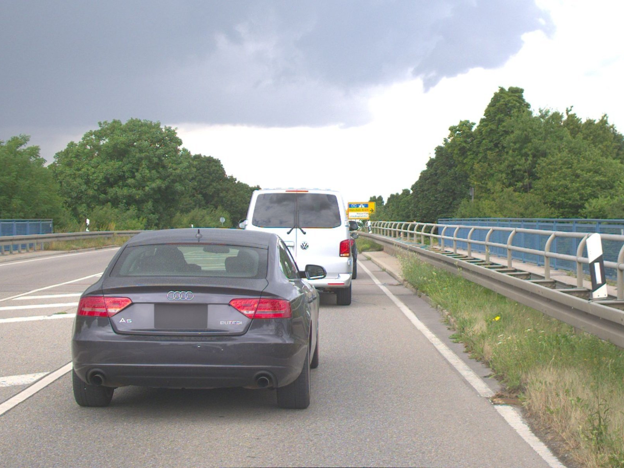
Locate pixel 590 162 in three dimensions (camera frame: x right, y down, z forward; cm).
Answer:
(1249, -317, 5979)

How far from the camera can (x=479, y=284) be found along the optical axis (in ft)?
69.5

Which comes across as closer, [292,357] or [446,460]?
[446,460]

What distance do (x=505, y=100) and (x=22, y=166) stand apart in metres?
23.0

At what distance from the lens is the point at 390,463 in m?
8.26

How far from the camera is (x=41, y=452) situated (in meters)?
8.59

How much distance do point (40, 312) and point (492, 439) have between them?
1208 cm

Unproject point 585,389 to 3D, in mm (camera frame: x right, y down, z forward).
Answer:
(2059, 1157, 10033)

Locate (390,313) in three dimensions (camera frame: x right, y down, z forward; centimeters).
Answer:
(122, 123, 2076)

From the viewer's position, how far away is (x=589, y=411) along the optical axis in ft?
30.2

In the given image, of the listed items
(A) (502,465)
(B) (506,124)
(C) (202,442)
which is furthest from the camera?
(B) (506,124)

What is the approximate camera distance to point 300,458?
27.7 ft

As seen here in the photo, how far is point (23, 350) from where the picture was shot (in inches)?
586

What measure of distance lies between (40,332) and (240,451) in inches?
342

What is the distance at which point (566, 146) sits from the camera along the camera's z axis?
2378 inches

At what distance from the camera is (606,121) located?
244ft

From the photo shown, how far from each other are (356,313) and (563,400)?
440 inches

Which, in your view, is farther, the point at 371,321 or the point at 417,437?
the point at 371,321

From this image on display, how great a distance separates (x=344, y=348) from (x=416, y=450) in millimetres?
6682

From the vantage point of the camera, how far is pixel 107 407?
1011 cm

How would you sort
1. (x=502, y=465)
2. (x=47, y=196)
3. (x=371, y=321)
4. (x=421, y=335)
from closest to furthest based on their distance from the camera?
(x=502, y=465)
(x=421, y=335)
(x=371, y=321)
(x=47, y=196)

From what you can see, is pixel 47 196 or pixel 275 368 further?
pixel 47 196

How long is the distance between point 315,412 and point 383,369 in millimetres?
3133
